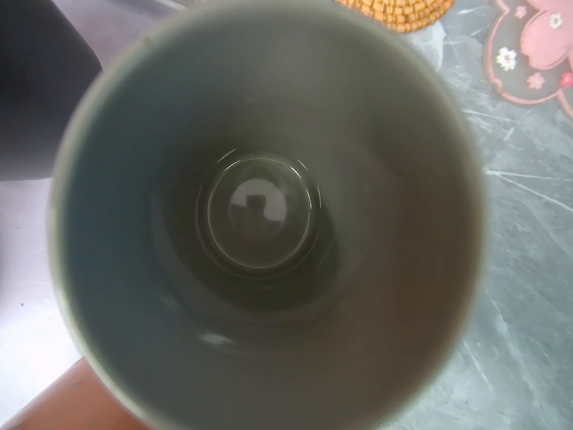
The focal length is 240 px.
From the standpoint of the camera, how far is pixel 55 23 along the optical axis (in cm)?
8.0

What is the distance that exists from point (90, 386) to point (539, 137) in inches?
11.84

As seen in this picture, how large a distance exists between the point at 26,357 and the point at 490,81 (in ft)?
1.15

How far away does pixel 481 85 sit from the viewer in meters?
0.18

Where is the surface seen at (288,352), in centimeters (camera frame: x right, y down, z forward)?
(0.0, 3.8, 7.4)

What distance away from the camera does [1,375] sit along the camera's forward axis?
136mm

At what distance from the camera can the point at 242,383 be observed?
0.06 meters

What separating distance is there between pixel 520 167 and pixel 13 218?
0.34 m

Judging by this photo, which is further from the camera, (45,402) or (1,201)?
(1,201)

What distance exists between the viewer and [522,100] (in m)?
0.18

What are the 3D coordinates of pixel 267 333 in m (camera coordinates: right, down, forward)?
(-0.007, 0.038, 0.084)

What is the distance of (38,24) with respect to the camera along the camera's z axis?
0.230 ft

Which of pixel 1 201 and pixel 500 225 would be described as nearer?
pixel 1 201

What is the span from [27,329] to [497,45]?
14.08 inches

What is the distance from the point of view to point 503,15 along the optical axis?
180mm

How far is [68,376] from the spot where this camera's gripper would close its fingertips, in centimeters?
8.8

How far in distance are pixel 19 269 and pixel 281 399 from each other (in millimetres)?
178

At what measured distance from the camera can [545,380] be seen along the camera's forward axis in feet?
0.65

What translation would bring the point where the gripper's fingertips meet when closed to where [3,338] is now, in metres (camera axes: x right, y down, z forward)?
(-0.165, 0.024, 0.040)

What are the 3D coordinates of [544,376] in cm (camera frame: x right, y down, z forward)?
(18.6, 10.9, 19.9)

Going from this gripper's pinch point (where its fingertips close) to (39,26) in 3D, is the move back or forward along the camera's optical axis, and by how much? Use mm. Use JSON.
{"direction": "back", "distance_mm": 25}

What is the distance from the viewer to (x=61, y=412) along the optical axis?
8.1 cm

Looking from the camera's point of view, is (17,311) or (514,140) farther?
(514,140)

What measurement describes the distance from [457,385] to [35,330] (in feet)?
0.94

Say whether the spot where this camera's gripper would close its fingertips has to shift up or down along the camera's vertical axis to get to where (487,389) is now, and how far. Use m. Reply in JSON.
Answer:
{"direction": "down", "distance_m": 0.069}

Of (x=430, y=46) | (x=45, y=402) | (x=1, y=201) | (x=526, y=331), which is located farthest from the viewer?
(x=526, y=331)

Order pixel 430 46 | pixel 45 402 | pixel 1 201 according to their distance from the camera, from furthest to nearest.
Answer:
1. pixel 430 46
2. pixel 1 201
3. pixel 45 402
